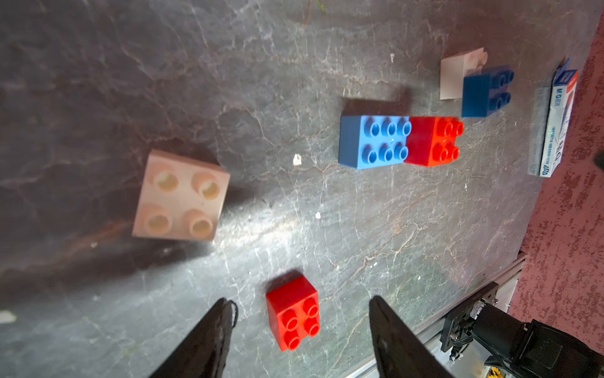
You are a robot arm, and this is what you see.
**What side-to-side motion aligns the claw with the long blue brick at (372, 135) (centimeters)?**
4.5 right

**Using the camera on my hand, how far up or down is the long blue brick at (372, 135) from where I point (centimeters)?**
5.5 up

**Forward gap along the approach axis between gripper tips and the long blue brick at (372, 135) (centimeters)?**
7.0

